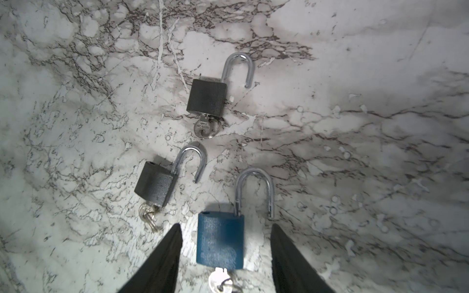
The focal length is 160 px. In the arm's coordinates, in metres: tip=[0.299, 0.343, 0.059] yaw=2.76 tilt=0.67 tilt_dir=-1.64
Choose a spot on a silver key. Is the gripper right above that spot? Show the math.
Silver key: at (220, 282)
Where the gripper would land: (236, 218)
Offset right in the picture: about -0.015 m
Offset up in the picture: about -0.050 m
Picture right, in the arm's axes = (cos(yaw), sin(yaw)) = (cos(2.76), sin(2.76)) = (-0.928, 0.372)
Picture up, in the arm's axes = (-sin(yaw), cos(yaw)) = (-0.372, -0.928)
Move = offset right * picture right + offset up * picture up = -0.015 * (-0.928, 0.372) + (-0.050) * (-0.372, -0.928) = (0.033, 0.041) m
New position = tip + move = (0.299, 0.343) + (0.033, 0.041) = (0.332, 0.384) m
Distance to move = sqrt(0.033^2 + 0.041^2) = 0.053 m
Lined up (within 0.02 m)? 0.053 >= 0.02, so no
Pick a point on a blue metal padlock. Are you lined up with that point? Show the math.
Blue metal padlock: at (220, 229)
Where the gripper would land: (236, 218)
Offset right in the picture: about -0.011 m
Offset up in the picture: about -0.008 m
Picture right, in the arm's axes = (cos(yaw), sin(yaw)) = (cos(2.76), sin(2.76)) = (-0.928, 0.372)
Picture up, in the arm's axes = (-sin(yaw), cos(yaw)) = (-0.372, -0.928)
Move = offset right * picture right + offset up * picture up = -0.011 * (-0.928, 0.372) + (-0.008) * (-0.372, -0.928) = (0.013, 0.003) m
New position = tip + move = (0.299, 0.343) + (0.013, 0.003) = (0.312, 0.346) m
Distance to move = sqrt(0.013^2 + 0.003^2) = 0.013 m
Lined up (within 0.02 m)? 0.013 < 0.02, so yes
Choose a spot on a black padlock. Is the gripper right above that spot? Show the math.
Black padlock: at (207, 96)
Where the gripper would land: (236, 218)
Offset right in the picture: about -0.023 m
Offset up in the picture: about 0.094 m
Picture right, in the arm's axes = (cos(yaw), sin(yaw)) = (cos(2.76), sin(2.76)) = (-0.928, 0.372)
Picture up, in the arm's axes = (-sin(yaw), cos(yaw)) = (-0.372, -0.928)
Move = offset right * picture right + offset up * picture up = -0.023 * (-0.928, 0.372) + 0.094 * (-0.372, -0.928) = (-0.014, -0.096) m
New position = tip + move = (0.299, 0.343) + (-0.014, -0.096) = (0.285, 0.247) m
Distance to move = sqrt((-0.014)^2 + (-0.096)^2) = 0.097 m
Lined up (within 0.02 m)? 0.097 >= 0.02, so no
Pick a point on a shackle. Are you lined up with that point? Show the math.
Shackle: at (251, 171)
Where the gripper would land: (236, 218)
Offset right in the picture: about 0.012 m
Offset up in the picture: about 0.034 m
Picture right, in the arm's axes = (cos(yaw), sin(yaw)) = (cos(2.76), sin(2.76)) = (-0.928, 0.372)
Picture up, in the arm's axes = (-sin(yaw), cos(yaw)) = (-0.372, -0.928)
Move = offset right * picture right + offset up * picture up = 0.012 * (-0.928, 0.372) + 0.034 * (-0.372, -0.928) = (-0.024, -0.027) m
New position = tip + move = (0.299, 0.343) + (-0.024, -0.027) = (0.275, 0.316) m
Distance to move = sqrt((-0.024)^2 + (-0.027)^2) = 0.036 m
Lined up (within 0.02 m)? 0.036 >= 0.02, so no
